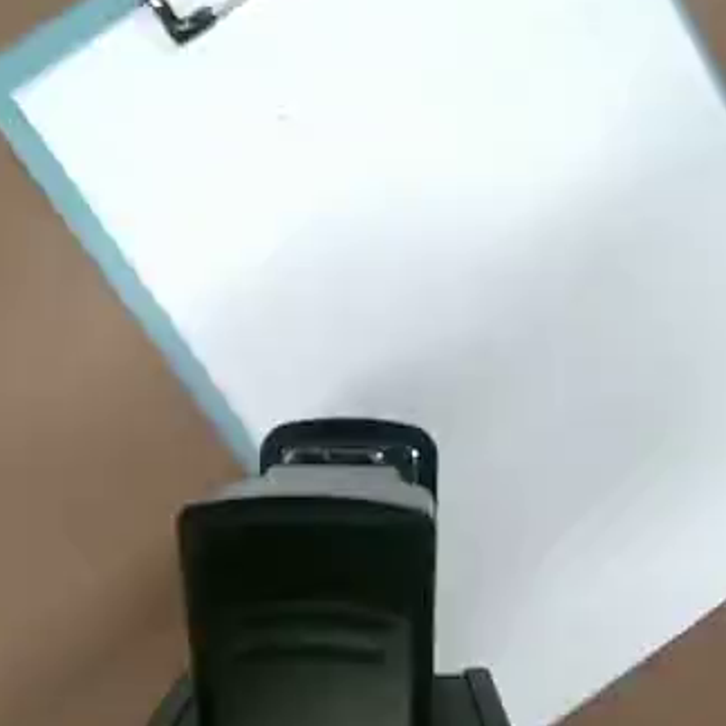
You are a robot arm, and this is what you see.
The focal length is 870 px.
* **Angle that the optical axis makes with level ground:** 83 deg
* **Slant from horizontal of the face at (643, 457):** 0 deg
